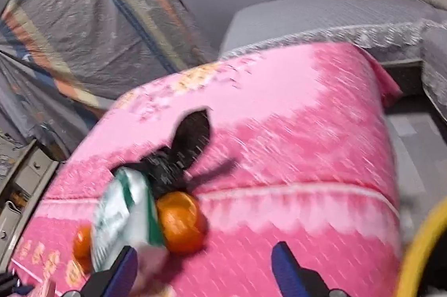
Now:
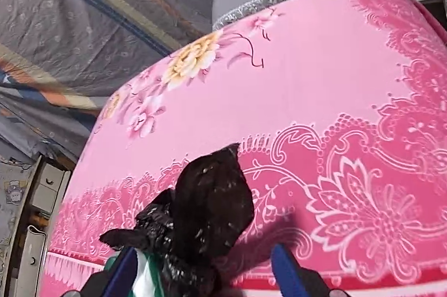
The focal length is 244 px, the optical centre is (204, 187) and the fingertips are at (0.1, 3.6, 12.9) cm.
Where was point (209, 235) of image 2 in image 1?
[186, 150]
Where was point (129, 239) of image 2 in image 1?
[134, 165]
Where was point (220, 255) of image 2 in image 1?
[188, 168]
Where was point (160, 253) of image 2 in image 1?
[152, 171]
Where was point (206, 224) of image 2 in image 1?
[184, 148]
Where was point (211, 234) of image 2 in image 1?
[185, 153]
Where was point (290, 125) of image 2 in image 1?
[244, 117]
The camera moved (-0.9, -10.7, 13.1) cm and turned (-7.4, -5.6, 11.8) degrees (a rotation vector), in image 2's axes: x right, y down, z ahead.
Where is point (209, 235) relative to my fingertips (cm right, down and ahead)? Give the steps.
Same point in image 1: (186, 150)
Lens distortion: small
Without the rotation = (186, 150) rotated by (7.4, 5.6, -11.8) degrees = (199, 120)
Shift in y = 120 - 235 = -115 px
Pixels from centre = 120 - 187 = -67 px
Depth = (focal length · move down - pixels from centre · move ahead) / shift = (244 · (-10.7) - (-67) · 13.1) / (-115) = (-2610.8 - (-877.7)) / (-115) = -1733.1 / (-115) = 15.1 cm
Right of the camera = (x - centre x) · depth / focal length = (209 - 204) · 15.1 / 244 = 0.3 cm
Down from the camera = (y - centre y) · depth / focal length = (235 - 187) · 15.1 / 244 = 3.0 cm
From the fingertips = (right, down, depth) - fingertips = (0.3, 3.0, 15.1) - (0.1, 3.6, 12.9) = (0.2, -0.6, 2.2) cm
Between the fingers? no
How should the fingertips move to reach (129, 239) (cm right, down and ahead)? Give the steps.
Same point in image 1: (134, 165)
Lens distortion: small
Without the rotation = (134, 165) rotated by (7.4, 5.6, -11.8) degrees = (152, 146)
Shift in y = 146 - 239 = -93 px
Pixels from centre = 146 - 187 = -41 px
Depth = (focal length · move down - pixels from centre · move ahead) / shift = (244 · (-10.7) - (-41) · 13.1) / (-93) = (-2610.8 - (-537.1)) / (-93) = -2073.7 / (-93) = 22.3 cm
Right of the camera ≈ -7.2 cm
Down from the camera ≈ 5.0 cm
From the fingertips = (right, down, depth) - fingertips = (-7.2, 5.0, 22.3) - (0.1, 3.6, 12.9) = (-7.3, 1.4, 9.4) cm
Between the fingers? no
